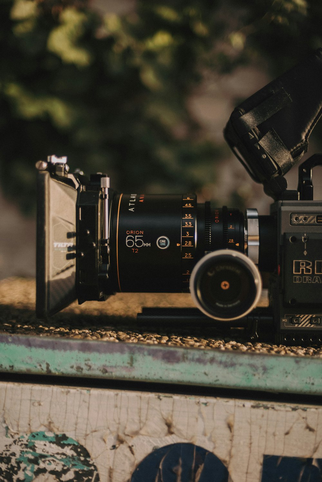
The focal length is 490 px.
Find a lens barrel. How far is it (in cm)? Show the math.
Location: (164, 248)
Edges: (77, 234), (274, 264)
Size in the image = √((274 - 77)² + (264 - 234)²) = 199 px
True size ≈ 22.9 cm
Distance = focal length × true size / size in the image = 490 × 22.9 / 199 = 56.4 cm
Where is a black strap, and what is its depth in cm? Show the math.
Location: (264, 111)
Edges: (238, 129), (287, 93)
Size in the image = √((287 - 238)² + (129 - 93)²) = 61 px
True size ≈ 6.9 cm
Distance = focal length × true size / size in the image = 490 × 6.9 / 61 = 55.4 cm
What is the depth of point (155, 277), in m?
0.576
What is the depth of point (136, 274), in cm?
57.5
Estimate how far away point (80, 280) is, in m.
0.563
